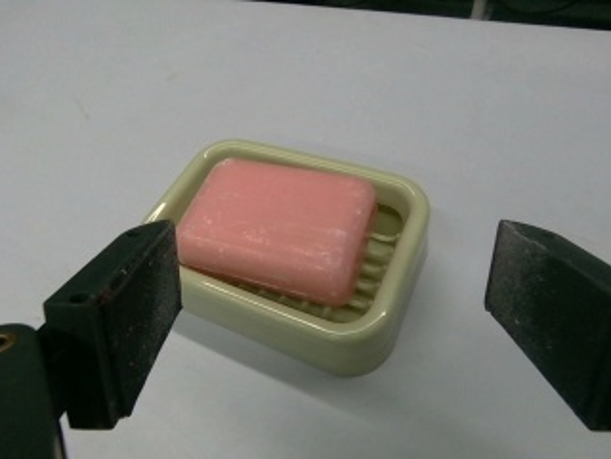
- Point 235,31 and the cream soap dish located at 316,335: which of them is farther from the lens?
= point 235,31
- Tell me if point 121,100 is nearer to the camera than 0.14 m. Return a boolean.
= False
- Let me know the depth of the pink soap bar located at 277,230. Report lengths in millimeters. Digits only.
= 163
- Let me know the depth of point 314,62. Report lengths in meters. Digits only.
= 0.306
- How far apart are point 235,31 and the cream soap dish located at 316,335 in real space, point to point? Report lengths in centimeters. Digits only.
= 29.3
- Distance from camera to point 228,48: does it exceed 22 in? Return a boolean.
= False
